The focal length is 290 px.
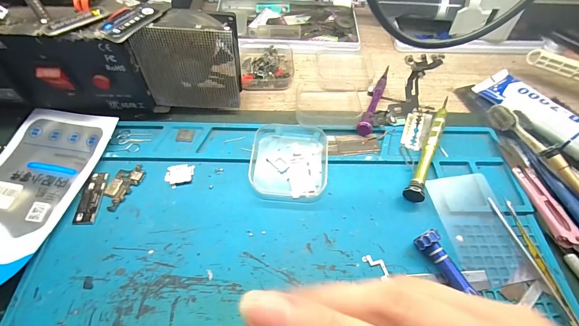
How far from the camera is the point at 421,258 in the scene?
0.702 feet

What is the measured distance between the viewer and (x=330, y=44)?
346 mm

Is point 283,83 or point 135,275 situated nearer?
point 135,275

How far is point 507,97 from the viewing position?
0.293 m

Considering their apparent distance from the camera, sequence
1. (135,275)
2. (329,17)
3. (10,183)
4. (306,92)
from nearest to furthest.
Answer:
(135,275) < (10,183) < (306,92) < (329,17)

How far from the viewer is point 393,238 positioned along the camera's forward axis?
0.223 metres

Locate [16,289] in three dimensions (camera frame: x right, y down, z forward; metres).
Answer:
(-0.179, 0.083, 0.192)

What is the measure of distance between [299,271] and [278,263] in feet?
0.051

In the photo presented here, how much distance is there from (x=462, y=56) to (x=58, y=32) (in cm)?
40.0

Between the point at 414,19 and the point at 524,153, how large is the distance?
215 mm

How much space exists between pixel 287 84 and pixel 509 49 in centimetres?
27.6

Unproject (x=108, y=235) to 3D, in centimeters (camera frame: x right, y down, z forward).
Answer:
(-13.3, 5.3, 21.6)

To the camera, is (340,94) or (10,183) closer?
(10,183)

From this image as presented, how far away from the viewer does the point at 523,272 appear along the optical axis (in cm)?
21.0

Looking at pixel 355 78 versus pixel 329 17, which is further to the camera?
pixel 329 17

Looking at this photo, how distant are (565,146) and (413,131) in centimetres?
13.5

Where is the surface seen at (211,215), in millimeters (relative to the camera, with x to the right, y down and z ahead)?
(-60, 41, 227)

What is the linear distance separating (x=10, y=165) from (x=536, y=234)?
427 millimetres

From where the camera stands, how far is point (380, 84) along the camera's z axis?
312 mm

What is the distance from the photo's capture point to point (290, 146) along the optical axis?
10.20 inches

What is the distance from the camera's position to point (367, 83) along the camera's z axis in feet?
1.049

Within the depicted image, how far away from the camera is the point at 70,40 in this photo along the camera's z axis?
210 mm

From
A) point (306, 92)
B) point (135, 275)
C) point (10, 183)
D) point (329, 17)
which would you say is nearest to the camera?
point (135, 275)
